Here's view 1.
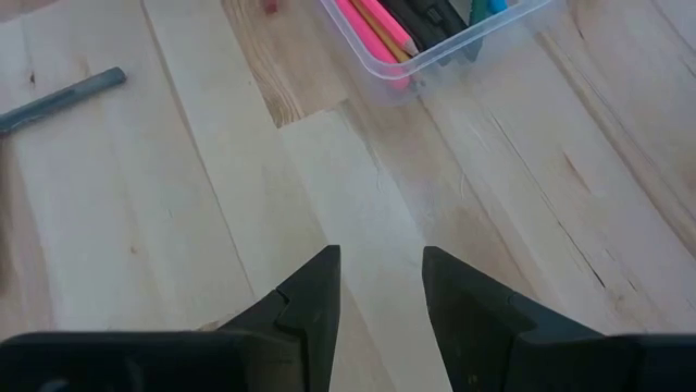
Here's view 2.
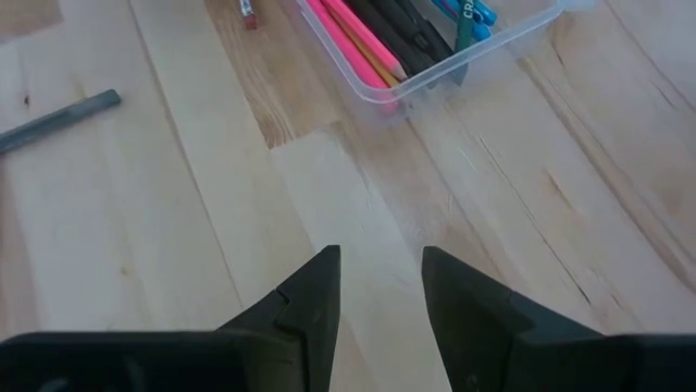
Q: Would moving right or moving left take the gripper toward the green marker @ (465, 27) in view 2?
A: right
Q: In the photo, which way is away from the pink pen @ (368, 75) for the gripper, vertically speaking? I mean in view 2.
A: down
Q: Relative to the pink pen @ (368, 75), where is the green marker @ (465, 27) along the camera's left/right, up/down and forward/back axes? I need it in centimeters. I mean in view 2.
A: right: 5.6 cm; up: 3.0 cm; forward: 0.5 cm
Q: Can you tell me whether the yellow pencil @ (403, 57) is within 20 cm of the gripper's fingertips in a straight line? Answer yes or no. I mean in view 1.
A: yes
